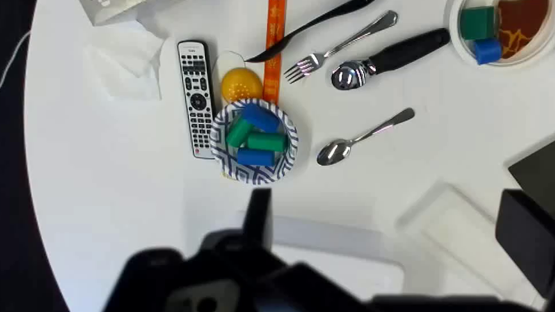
Measured in 3D, the distance from the spot at [189, 152] to the spot at [135, 229] is 0.235 m.
The estimated depth of the spot at [7, 209] from the camera is 2.292 m.
Straight-line distance, the spot at [348, 266] to the spot at [40, 162]: 0.664 m.
The spot at [348, 266] is at a depth of 0.637 m.
The spot at [73, 78] and the spot at [353, 263] sit about 0.596 m from each other.
